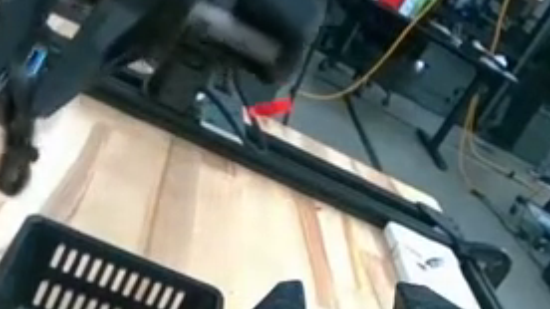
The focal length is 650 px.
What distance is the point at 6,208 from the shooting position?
0.424 metres

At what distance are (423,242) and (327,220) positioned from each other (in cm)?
11.5

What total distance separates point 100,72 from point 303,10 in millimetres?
88

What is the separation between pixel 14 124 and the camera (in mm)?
252

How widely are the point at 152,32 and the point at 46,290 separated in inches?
6.14

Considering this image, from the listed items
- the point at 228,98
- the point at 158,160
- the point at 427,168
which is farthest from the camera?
the point at 427,168

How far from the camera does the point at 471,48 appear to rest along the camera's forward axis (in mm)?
4225

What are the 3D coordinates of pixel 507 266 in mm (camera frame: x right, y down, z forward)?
(271, 130, 740)

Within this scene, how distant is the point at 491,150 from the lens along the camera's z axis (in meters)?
4.631

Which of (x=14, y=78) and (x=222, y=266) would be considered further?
(x=222, y=266)

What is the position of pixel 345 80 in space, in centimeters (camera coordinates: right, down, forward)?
(47.6, -48.7, 438.2)

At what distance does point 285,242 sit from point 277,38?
1.047 feet

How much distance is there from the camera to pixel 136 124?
633mm

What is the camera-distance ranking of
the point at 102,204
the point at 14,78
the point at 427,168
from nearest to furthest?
1. the point at 14,78
2. the point at 102,204
3. the point at 427,168

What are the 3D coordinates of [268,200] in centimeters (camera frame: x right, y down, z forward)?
(-0.6, 4.5, 63.5)

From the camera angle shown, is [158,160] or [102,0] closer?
[102,0]

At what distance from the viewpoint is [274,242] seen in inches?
22.15

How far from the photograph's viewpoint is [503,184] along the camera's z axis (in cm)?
448.4

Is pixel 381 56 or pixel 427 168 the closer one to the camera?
pixel 427 168

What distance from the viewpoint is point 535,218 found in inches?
147.65

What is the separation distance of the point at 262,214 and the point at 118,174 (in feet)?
0.450

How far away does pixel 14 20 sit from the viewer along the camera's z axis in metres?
0.251

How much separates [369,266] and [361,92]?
4.076 meters
